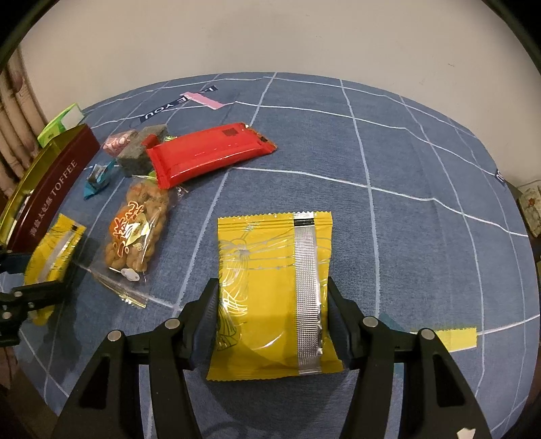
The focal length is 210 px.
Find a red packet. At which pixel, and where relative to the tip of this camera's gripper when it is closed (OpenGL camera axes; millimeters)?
(206, 152), offset (-54, 102, -34)

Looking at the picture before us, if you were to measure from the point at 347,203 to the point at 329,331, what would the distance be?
0.329ft

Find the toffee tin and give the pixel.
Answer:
(51, 189)

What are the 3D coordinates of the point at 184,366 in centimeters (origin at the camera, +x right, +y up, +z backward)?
(-3.2, -5.2, -6.1)

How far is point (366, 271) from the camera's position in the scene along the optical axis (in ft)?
0.414

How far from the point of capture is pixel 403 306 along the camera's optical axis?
111 millimetres

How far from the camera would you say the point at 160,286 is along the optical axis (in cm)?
12.3

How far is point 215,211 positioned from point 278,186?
5.3cm

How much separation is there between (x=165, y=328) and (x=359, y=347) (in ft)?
0.249

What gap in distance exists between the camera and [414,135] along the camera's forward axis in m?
0.216

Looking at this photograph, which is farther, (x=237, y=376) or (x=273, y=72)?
(x=273, y=72)

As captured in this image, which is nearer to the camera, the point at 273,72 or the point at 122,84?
the point at 273,72

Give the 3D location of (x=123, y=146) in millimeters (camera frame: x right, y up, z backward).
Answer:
(-162, 93, -177)

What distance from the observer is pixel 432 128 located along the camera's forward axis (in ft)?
0.767

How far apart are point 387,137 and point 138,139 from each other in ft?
0.938

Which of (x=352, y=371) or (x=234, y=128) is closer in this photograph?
(x=352, y=371)

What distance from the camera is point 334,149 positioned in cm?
19.0

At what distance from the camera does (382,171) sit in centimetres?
17.5

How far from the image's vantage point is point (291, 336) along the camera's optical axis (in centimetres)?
9.2
